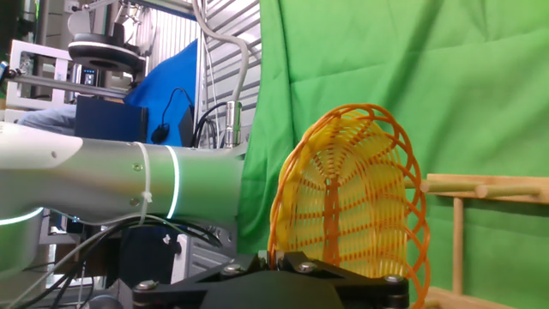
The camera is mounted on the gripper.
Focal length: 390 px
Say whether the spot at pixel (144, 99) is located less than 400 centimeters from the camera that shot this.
yes

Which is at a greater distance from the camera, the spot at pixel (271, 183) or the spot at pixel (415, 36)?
the spot at pixel (271, 183)

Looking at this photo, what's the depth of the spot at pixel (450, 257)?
39.2 centimeters

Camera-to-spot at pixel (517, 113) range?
35.5 centimeters

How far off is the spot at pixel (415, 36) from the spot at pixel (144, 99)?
120.4 centimeters

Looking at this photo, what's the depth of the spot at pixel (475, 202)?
37.7 centimeters

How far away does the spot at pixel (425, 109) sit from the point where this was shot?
43.1 centimeters

